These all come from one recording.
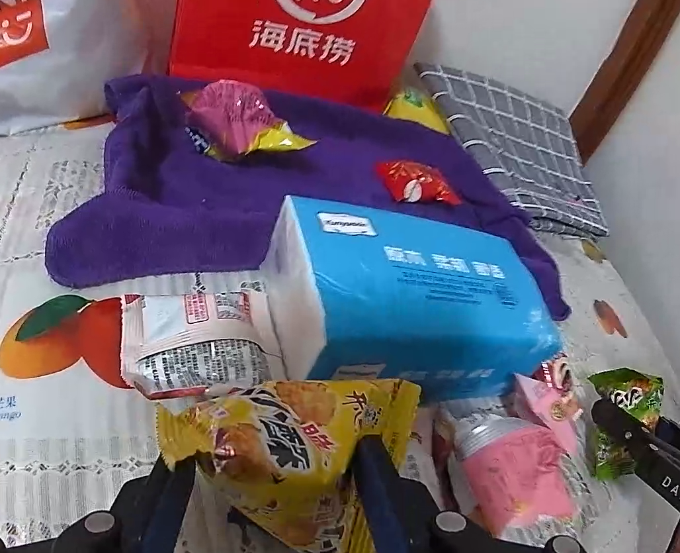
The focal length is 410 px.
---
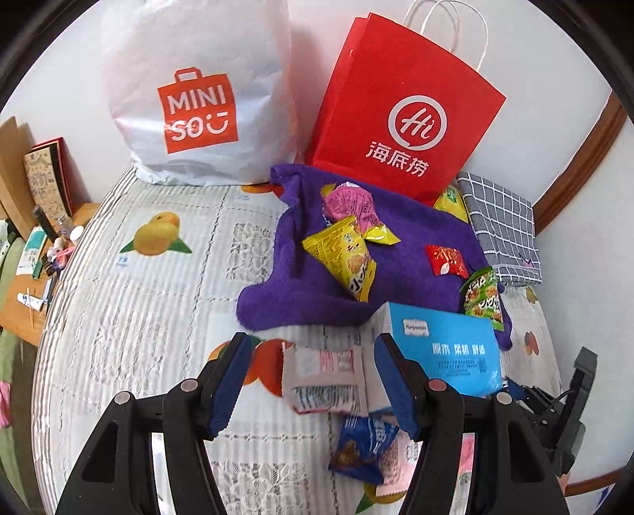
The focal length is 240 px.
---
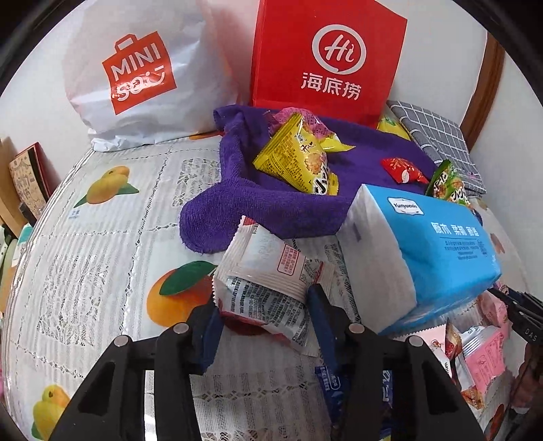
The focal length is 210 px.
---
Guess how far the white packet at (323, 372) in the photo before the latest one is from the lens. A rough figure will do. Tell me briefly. It's 0.18 metres away.
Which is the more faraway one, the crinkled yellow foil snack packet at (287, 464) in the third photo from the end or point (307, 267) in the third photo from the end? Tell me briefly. That's point (307, 267) in the third photo from the end.
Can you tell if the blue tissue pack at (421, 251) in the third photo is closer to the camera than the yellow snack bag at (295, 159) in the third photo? yep
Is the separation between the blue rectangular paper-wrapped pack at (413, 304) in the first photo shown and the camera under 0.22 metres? yep
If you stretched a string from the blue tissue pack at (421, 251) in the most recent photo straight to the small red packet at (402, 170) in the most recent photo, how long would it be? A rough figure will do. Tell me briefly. Somewhere around 0.20 metres.
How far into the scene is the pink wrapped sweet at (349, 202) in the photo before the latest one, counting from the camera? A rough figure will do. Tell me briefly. It's 0.26 metres away.
